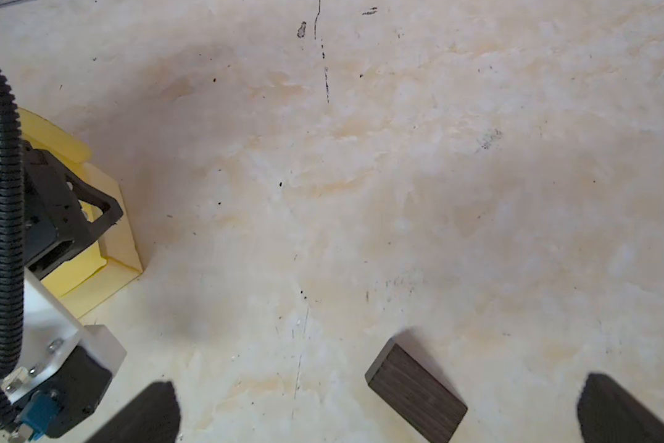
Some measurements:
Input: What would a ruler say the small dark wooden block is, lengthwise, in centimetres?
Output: Roughly 6.4 cm
